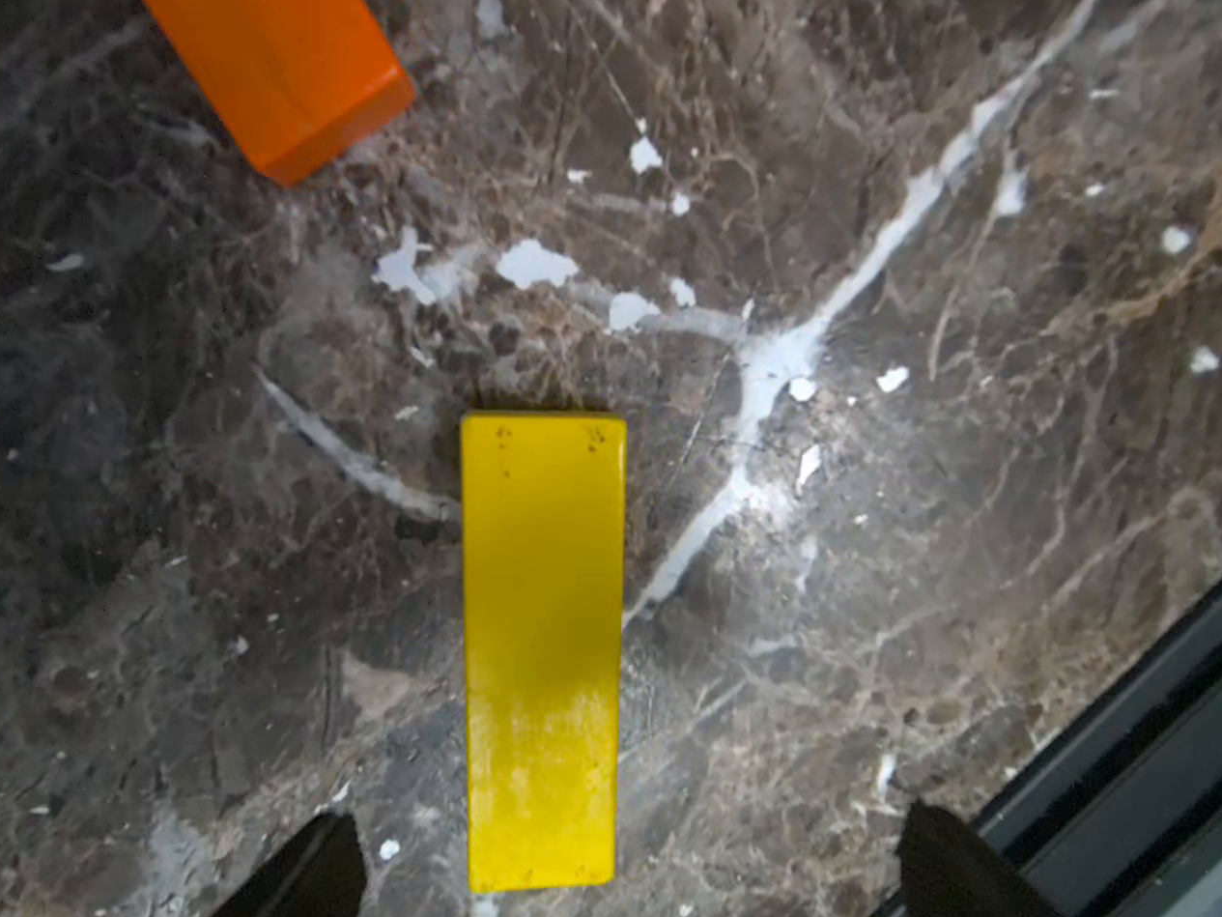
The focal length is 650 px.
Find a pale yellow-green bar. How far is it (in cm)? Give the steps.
Location: (543, 464)
Endpoints: (544, 415), (544, 886)
Size in the image = 886 - 415 = 471 px
Physical size ~ 9.0 cm
Distance from the camera = focal length * physical size / size in the image = 650 * 9.0 / 471 = 12.4 cm
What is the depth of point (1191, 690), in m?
0.160
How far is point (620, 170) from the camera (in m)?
0.124
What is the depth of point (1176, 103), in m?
0.134
